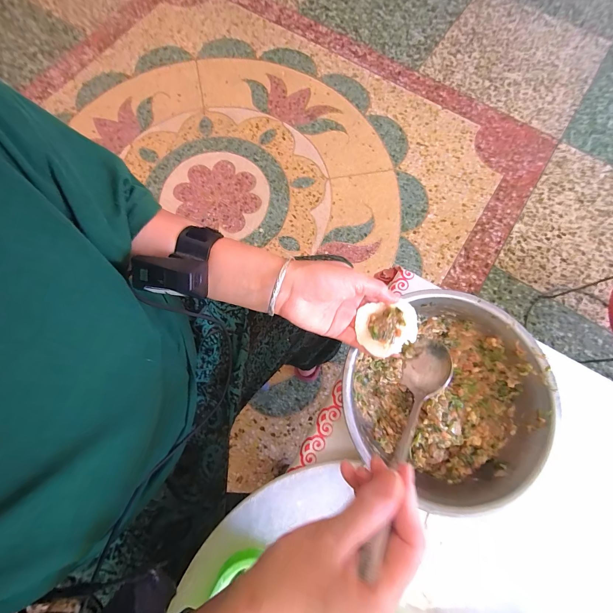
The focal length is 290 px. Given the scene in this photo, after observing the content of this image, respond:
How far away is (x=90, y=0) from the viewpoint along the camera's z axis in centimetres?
142.1

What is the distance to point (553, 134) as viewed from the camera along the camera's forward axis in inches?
51.22

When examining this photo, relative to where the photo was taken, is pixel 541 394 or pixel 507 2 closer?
pixel 541 394

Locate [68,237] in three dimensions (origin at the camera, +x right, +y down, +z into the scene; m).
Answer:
(-0.177, -0.051, 0.218)

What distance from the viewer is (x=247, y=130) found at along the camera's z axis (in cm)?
125.1

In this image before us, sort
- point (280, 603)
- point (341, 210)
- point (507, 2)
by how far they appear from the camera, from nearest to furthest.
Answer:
point (280, 603) < point (341, 210) < point (507, 2)

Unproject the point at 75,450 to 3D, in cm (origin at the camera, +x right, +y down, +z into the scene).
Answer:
(-17.2, 10.8, 21.8)

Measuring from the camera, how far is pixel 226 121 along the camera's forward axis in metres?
1.270

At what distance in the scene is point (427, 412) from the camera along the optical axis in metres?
0.360

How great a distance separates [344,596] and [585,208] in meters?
1.617

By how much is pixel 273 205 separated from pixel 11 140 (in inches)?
40.69

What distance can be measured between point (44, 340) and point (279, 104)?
1433 millimetres

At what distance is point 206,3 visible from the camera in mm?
1425

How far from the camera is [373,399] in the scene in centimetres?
38.6

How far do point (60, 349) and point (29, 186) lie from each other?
0.365 ft

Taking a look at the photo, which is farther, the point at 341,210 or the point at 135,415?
the point at 341,210

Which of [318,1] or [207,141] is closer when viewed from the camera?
[207,141]

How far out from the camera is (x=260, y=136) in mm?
1248

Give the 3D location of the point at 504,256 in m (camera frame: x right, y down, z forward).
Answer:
(0.768, -0.195, 1.134)

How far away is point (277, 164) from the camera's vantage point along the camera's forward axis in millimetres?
1226

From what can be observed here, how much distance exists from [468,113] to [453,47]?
408 mm

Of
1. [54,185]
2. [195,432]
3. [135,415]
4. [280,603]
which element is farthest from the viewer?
[195,432]

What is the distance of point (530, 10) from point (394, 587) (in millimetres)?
2418
